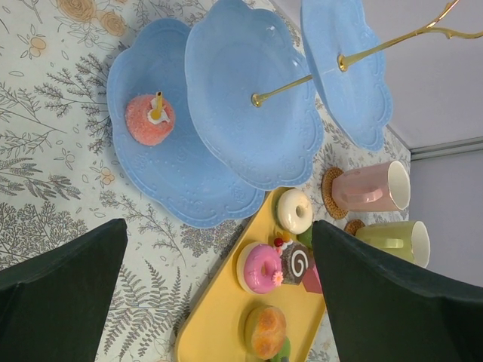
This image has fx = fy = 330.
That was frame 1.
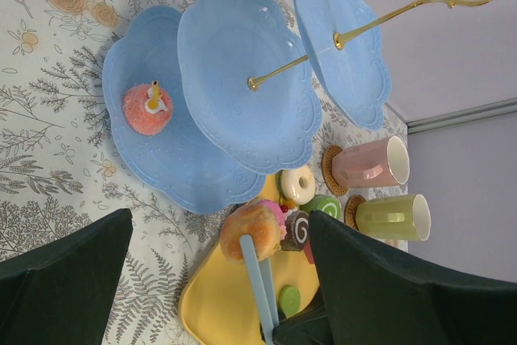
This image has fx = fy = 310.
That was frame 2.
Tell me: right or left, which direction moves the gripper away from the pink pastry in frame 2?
right
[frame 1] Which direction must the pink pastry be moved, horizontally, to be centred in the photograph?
right
